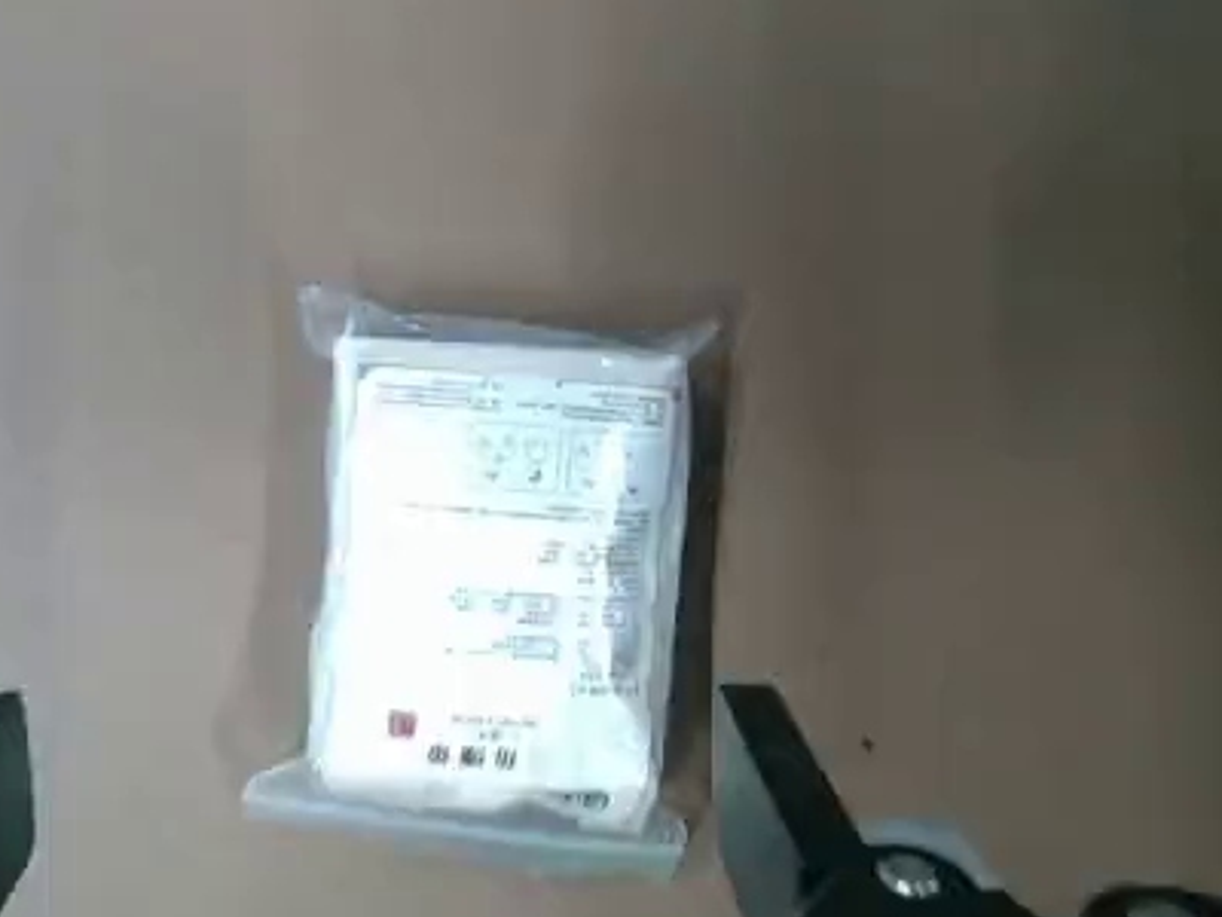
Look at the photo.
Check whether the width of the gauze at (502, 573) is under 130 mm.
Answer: yes
